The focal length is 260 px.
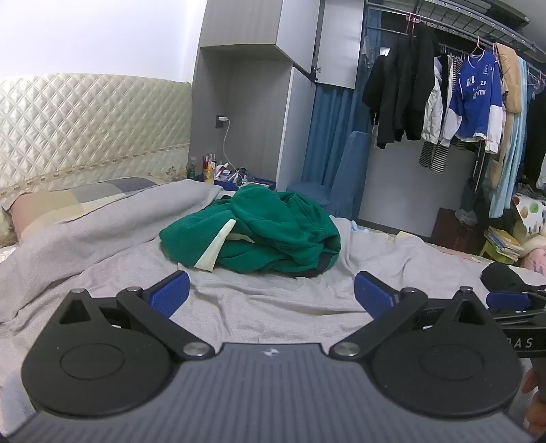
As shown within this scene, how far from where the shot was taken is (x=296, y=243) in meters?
0.659

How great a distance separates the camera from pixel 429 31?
1.138 m

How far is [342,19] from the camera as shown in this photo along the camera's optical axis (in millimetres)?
2069

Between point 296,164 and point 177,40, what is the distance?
152.0 cm

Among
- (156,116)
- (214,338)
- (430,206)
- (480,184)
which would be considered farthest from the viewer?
(430,206)

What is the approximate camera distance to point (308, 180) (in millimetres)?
2748

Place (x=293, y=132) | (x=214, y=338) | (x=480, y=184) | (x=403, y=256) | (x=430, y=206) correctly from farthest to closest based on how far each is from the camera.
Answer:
(x=430, y=206)
(x=293, y=132)
(x=480, y=184)
(x=403, y=256)
(x=214, y=338)

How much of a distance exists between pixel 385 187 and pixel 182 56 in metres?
2.272

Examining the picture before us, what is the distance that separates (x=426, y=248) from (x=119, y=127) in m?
1.331

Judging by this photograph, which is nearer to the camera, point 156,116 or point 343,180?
point 156,116

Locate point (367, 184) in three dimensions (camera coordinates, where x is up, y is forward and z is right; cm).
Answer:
(30.8, 264.2, 95.6)

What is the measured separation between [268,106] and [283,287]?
153.3cm

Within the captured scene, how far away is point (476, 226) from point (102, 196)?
2606mm

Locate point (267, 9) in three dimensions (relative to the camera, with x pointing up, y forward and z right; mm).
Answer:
(1212, 1170, -65)

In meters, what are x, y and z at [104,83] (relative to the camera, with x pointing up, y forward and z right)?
(0.529, 0.772, -0.706)

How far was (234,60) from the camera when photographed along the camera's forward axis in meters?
1.724

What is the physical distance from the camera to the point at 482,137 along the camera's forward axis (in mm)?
1192

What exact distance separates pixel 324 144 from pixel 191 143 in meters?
1.506

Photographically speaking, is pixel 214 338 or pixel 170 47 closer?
pixel 214 338

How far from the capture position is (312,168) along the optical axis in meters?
2.737

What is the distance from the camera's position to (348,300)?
1.873 feet

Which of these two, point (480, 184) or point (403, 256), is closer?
point (403, 256)

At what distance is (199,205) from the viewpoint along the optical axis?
990 millimetres
